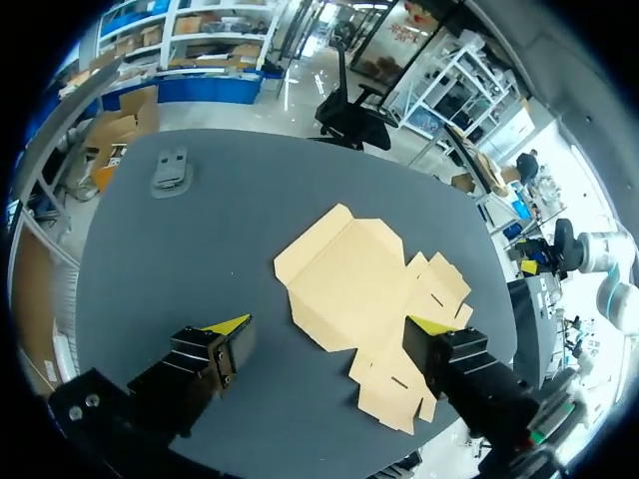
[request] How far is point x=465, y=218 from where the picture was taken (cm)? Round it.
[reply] About 63 centimetres.
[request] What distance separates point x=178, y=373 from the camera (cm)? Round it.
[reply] About 5 centimetres.
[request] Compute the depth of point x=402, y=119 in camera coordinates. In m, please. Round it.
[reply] About 2.43 metres.
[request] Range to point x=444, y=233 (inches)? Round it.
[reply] About 20 inches.
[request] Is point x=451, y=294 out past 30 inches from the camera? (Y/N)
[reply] N.
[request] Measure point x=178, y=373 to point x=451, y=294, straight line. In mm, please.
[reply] About 508 millimetres.
